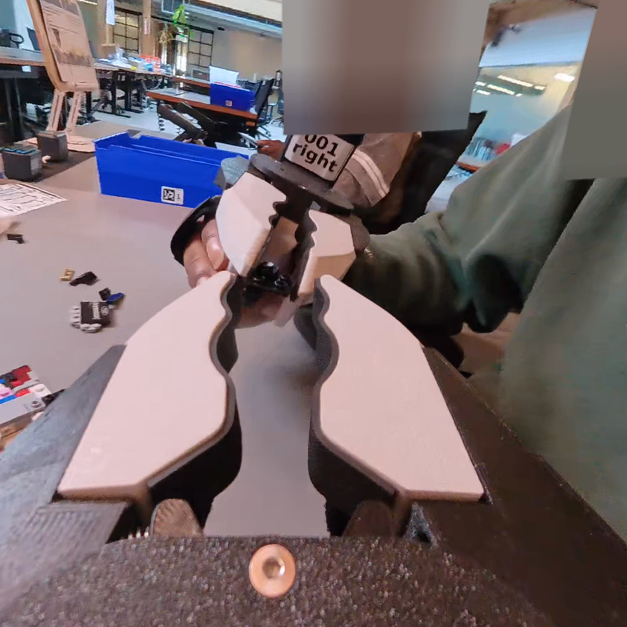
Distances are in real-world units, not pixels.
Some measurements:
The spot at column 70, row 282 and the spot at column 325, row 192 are 28.3 centimeters apart.
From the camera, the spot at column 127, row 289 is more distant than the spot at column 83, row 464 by 31.9 centimeters.
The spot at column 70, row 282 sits 36.2 centimeters from the camera.
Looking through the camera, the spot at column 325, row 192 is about 24.4 centimeters away.
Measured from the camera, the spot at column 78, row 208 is 54.3 centimeters away.
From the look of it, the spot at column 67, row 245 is 43.4 centimeters from the camera.
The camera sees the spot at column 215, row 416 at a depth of 7.3 centimeters.
